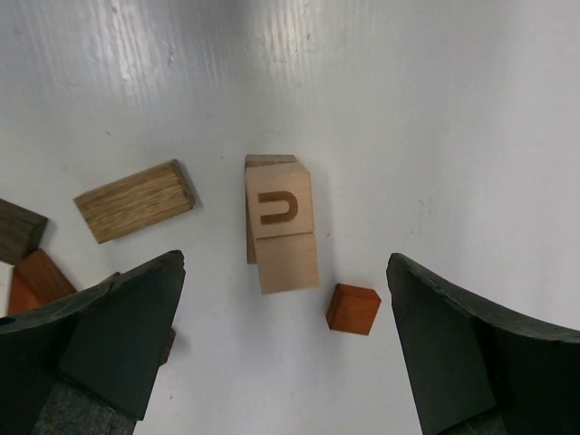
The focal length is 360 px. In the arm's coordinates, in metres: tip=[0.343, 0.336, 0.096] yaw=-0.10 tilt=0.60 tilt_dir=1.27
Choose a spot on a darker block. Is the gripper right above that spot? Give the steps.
Darker block: pixel (23, 227)
Spot straight below the gripper: (280, 241)
Offset right in the image ≈ -0.141 m
Offset up in the image ≈ -0.002 m
Image right, in the arm's axes = (cos(yaw), sin(yaw)) = (cos(-0.10), sin(-0.10)) = (0.995, -0.100)
Image up, in the arm's axes = (-sin(yaw), cos(yaw)) = (0.100, 0.995)
Move = offset right · image right + offset up · image up = -0.141 · (0.995, -0.100) + (-0.002) · (0.100, 0.995) = (-0.140, 0.012) m
Goal = tip + move = (0.343, 0.336) + (-0.140, 0.012) = (0.203, 0.348) m
Distance to move = √((-0.140)² + 0.012²) = 0.141 m
Lined up (within 0.02 m)? 0.141 ≥ 0.02, so no
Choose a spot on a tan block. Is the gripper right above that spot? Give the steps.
Tan block: pixel (288, 257)
Spot straight below the gripper: (280, 241)
Offset right in the image ≈ 0.004 m
Offset up in the image ≈ -0.009 m
Image right, in the arm's axes = (cos(yaw), sin(yaw)) = (cos(-0.10), sin(-0.10)) = (0.995, -0.100)
Image up, in the arm's axes = (-sin(yaw), cos(yaw)) = (0.100, 0.995)
Move = offset right · image right + offset up · image up = 0.004 · (0.995, -0.100) + (-0.009) · (0.100, 0.995) = (0.003, -0.009) m
Goal = tip + move = (0.343, 0.336) + (0.003, -0.009) = (0.346, 0.327) m
Distance to move = √(0.003² + (-0.009)²) = 0.009 m
Lined up (within 0.02 m)? 0.009 < 0.02, so yes
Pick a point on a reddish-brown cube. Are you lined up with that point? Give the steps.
Reddish-brown cube: pixel (353, 308)
Spot straight below the gripper: (280, 241)
Offset right in the image ≈ 0.052 m
Offset up in the image ≈ -0.069 m
Image right, in the arm's axes = (cos(yaw), sin(yaw)) = (cos(-0.10), sin(-0.10)) = (0.995, -0.100)
Image up, in the arm's axes = (-sin(yaw), cos(yaw)) = (0.100, 0.995)
Move = offset right · image right + offset up · image up = 0.052 · (0.995, -0.100) + (-0.069) · (0.100, 0.995) = (0.045, -0.074) m
Goal = tip + move = (0.343, 0.336) + (0.045, -0.074) = (0.388, 0.262) m
Distance to move = √(0.045² + (-0.074)²) = 0.087 m
Lined up (within 0.02 m)? 0.087 ≥ 0.02, so no
